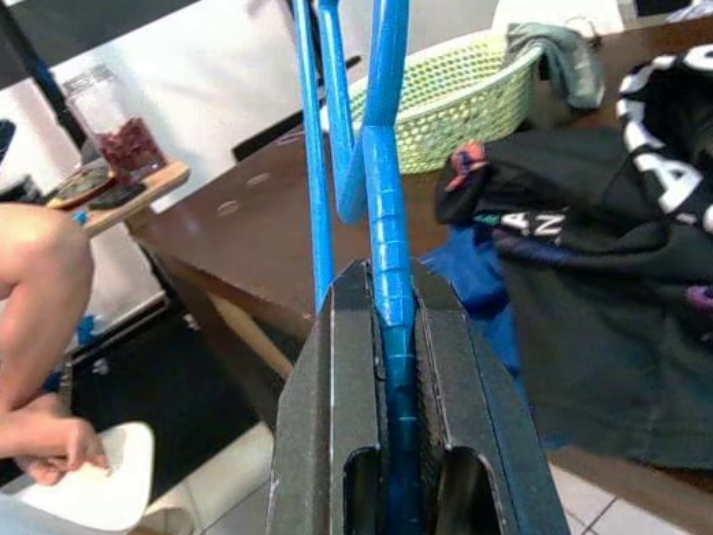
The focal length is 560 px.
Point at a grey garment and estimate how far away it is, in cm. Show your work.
Position in the image: (574, 66)
Opposite edges: (515, 25), (603, 91)
Span in the image = √((603 − 515)² + (91 − 25)²) = 110 px
Actual span ≈ 12.7 cm
Depth = focal length × actual span / span in the image = 560 × 12.7 / 110 = 64.7 cm
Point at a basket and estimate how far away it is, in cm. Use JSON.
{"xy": [461, 99], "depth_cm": 55.5}
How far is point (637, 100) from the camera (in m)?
0.282
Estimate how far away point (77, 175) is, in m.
1.319
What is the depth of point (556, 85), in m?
0.625
